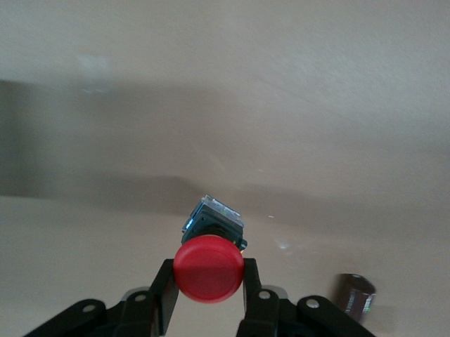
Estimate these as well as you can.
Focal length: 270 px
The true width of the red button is 3.7 cm.
